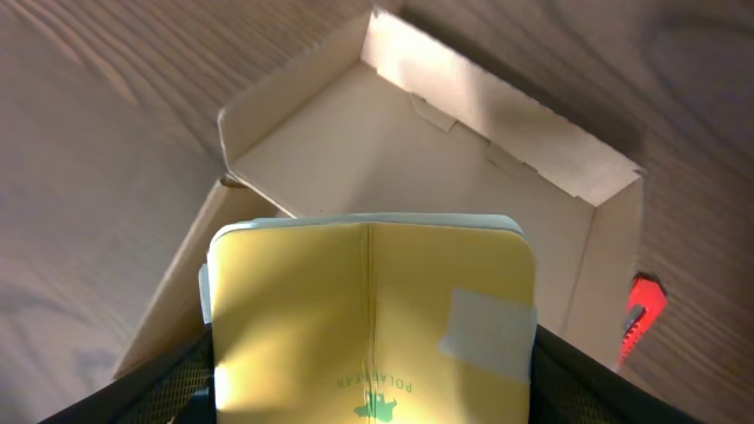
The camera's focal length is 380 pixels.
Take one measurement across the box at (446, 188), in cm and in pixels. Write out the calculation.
Physical size ~ 24.5 cm
Edge pixels: (210, 193), (641, 185)
Size in pixels = sqrt((641 - 210)**2 + (193 - 185)**2) = 431 px
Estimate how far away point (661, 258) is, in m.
0.264
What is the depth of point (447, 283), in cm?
8.0
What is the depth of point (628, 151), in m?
0.263
